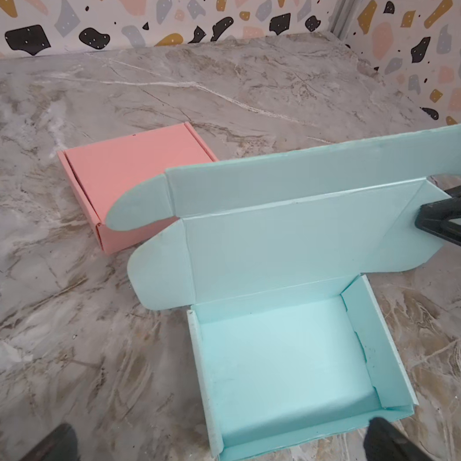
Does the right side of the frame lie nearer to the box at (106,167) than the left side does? no
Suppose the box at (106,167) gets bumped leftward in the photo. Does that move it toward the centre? no
